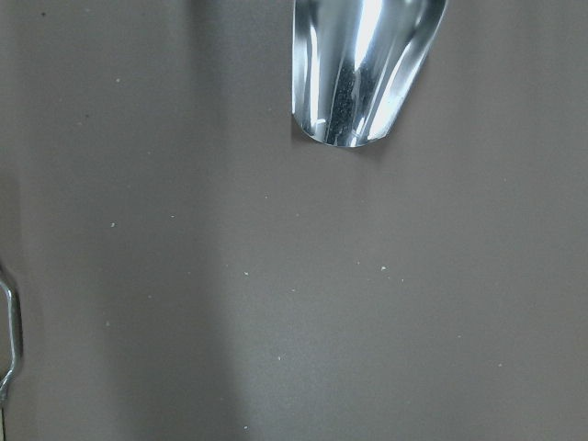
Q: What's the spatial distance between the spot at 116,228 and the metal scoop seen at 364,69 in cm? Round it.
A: 21 centimetres
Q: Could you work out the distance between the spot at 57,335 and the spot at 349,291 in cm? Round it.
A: 22 centimetres
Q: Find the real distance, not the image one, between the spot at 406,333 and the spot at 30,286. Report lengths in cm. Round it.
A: 28 centimetres
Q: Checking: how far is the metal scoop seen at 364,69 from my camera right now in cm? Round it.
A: 29 centimetres
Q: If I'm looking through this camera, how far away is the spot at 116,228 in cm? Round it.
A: 31 centimetres
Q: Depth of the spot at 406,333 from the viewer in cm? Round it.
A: 33 centimetres
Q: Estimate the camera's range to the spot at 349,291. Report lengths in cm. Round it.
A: 32 centimetres
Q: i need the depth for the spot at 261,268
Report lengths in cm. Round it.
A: 32 centimetres
